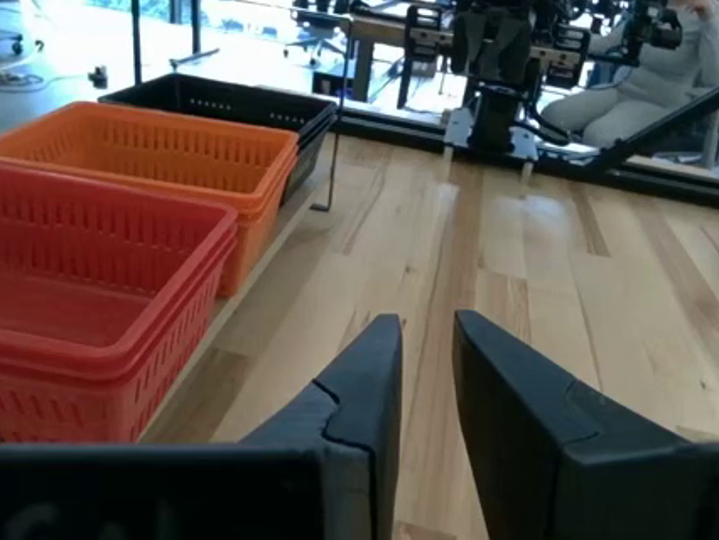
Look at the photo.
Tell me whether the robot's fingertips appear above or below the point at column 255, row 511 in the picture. Above
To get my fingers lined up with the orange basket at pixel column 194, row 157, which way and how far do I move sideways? Left 13.3 centimeters
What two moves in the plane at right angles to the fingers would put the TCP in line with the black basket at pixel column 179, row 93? Left 18.2 centimeters, up 1.4 centimeters
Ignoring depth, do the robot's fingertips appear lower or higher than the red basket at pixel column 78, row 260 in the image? Lower
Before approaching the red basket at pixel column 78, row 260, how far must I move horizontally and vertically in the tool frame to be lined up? Left 16.8 centimeters, down 5.3 centimeters
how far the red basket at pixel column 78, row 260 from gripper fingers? 24.5 centimeters
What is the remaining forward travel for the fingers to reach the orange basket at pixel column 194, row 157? 27.0 centimeters
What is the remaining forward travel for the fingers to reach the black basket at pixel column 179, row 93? 39.6 centimeters
